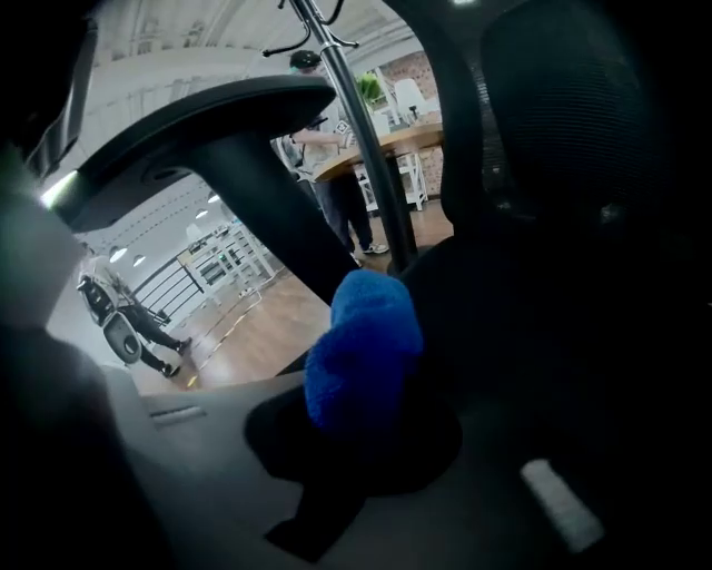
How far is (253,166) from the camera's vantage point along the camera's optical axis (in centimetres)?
9.7

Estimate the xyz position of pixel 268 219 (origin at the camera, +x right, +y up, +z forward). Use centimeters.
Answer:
(-7.0, 4.9, 11.8)

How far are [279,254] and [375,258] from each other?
4.252 feet

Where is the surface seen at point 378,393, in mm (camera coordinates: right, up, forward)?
(8, -48, 65)

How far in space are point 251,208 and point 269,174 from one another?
1.16 inches

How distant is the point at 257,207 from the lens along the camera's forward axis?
0.360ft

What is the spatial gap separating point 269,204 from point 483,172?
0.727 feet

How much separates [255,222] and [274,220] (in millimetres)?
15

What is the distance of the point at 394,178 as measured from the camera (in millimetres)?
907

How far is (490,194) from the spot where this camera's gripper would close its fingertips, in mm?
236

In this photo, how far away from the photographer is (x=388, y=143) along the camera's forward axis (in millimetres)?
428

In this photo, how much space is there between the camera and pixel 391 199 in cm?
37.0

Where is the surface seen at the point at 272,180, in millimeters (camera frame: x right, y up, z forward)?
(-66, 78, 108)

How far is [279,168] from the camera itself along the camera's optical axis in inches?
4.32

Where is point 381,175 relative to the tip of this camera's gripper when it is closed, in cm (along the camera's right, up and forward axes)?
(5.6, 29.4, 23.1)

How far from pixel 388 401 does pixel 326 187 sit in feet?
3.91

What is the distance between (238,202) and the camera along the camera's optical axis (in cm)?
10.1

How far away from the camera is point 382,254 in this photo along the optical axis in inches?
55.87

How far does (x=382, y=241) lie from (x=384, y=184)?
1.39 m

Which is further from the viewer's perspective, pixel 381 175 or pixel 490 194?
pixel 381 175

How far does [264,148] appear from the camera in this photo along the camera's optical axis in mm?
98
